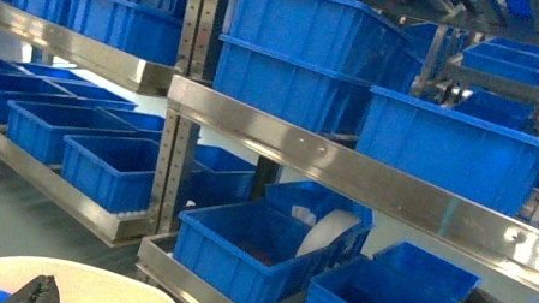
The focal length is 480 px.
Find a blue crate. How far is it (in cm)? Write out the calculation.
Position in the image: (490, 162)
Endpoints: (441, 187), (465, 114)
Size in pixels = √((465 - 441)² + (187 - 114)²) = 77 px
Real size ≈ 15.4 cm
Depth = focal length × real size / size in pixels = 480 × 15.4 / 77 = 96.0 cm
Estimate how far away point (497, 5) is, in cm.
146.9
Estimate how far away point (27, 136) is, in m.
2.010
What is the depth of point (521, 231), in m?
0.867
